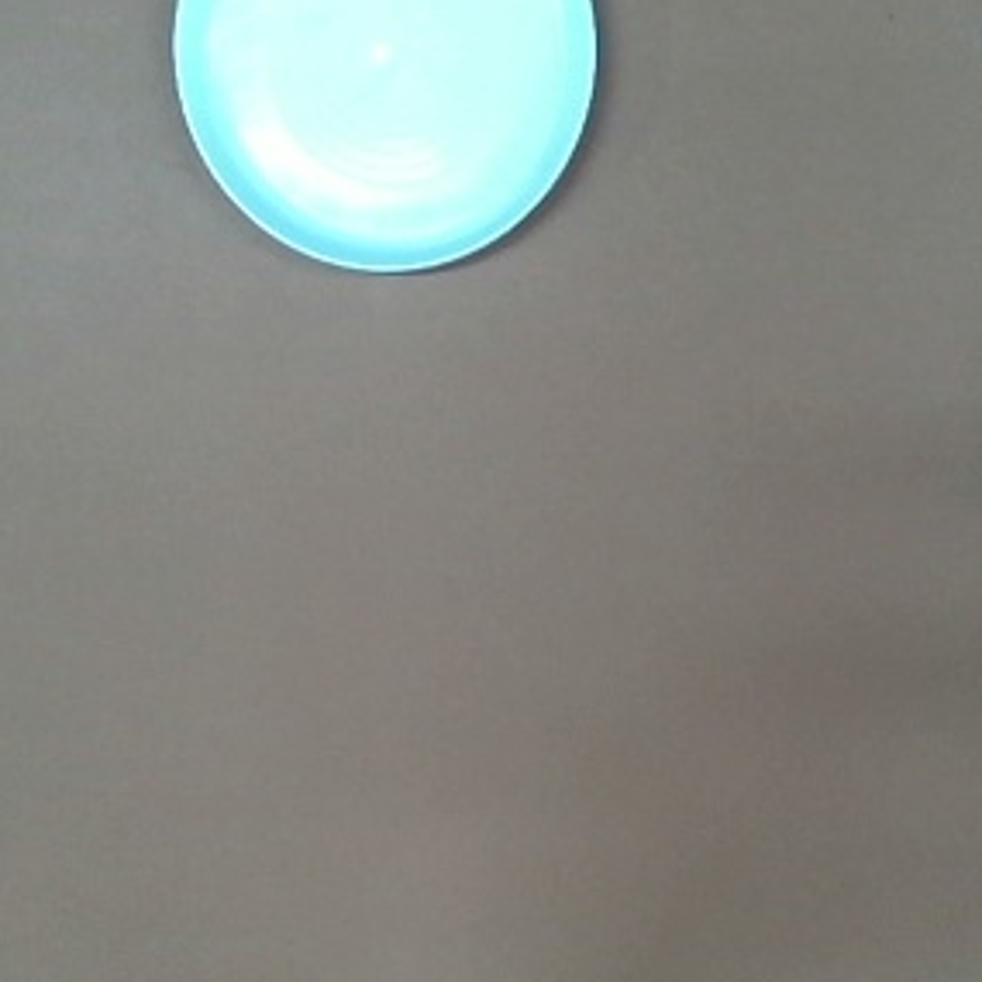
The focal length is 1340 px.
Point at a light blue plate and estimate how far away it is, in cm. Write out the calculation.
Location: (384, 15)
Opposite edges: (174, 48), (594, 48)
Apparent size = 594 − 174 = 420 px
True size ≈ 18.5 cm
Depth = focal length × true size / apparent size = 1340 × 18.5 / 420 = 59.0 cm
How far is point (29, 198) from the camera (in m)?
0.62
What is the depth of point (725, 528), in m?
0.64
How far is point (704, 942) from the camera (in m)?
0.69
